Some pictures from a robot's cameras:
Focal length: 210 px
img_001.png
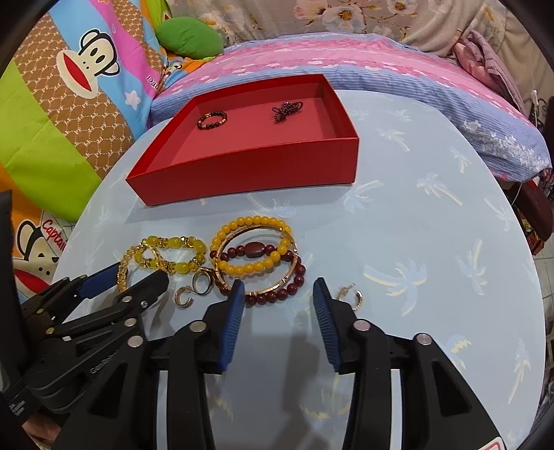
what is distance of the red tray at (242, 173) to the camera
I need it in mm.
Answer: Depth: 188 mm.
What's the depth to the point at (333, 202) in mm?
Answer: It's 187 mm away.
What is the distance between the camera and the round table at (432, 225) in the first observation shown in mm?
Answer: The depth is 155 mm.
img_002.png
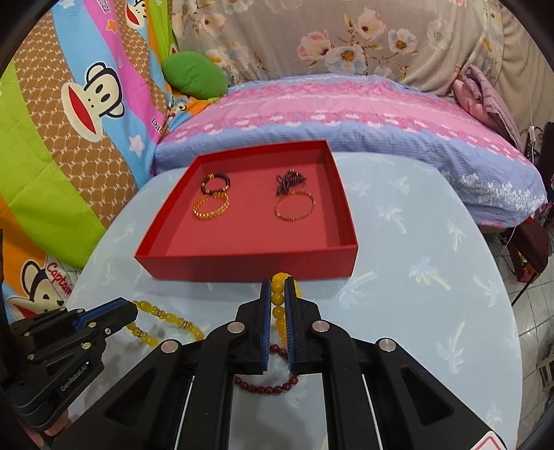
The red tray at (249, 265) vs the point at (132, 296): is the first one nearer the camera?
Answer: Yes.
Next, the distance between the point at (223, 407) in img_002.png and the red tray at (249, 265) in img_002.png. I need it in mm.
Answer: Best guess: 160 mm.
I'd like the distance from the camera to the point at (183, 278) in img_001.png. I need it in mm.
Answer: Close to 170 mm.
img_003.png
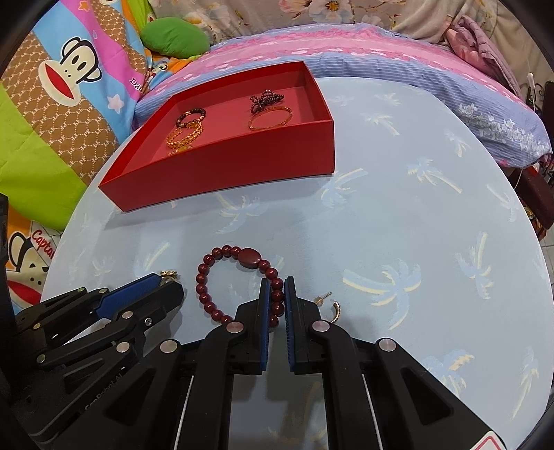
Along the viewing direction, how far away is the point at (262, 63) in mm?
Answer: Depth: 346 mm.
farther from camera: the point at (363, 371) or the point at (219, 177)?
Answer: It's the point at (219, 177).
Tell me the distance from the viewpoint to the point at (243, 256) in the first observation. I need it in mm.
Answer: Roughly 173 mm.
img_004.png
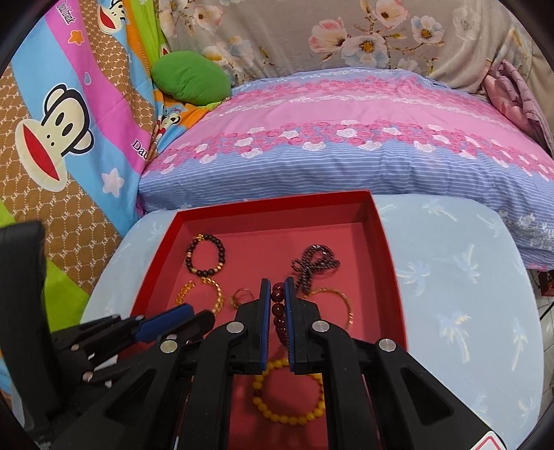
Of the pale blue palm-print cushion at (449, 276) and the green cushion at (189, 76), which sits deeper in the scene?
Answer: The green cushion is further.
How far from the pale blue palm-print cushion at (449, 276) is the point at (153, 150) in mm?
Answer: Straight line: 642 mm.
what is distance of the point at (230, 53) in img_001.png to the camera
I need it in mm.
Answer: Around 695 mm.
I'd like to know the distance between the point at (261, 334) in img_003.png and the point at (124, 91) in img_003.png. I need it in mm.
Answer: Around 653 mm, point to point.
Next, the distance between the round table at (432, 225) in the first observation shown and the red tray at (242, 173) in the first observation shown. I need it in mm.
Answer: It comes to 179 mm.
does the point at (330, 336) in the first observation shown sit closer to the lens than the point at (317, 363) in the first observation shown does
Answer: Yes.
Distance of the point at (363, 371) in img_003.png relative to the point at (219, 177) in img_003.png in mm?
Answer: That's roughly 169 mm.
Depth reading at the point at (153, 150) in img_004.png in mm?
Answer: The depth is 466 mm.
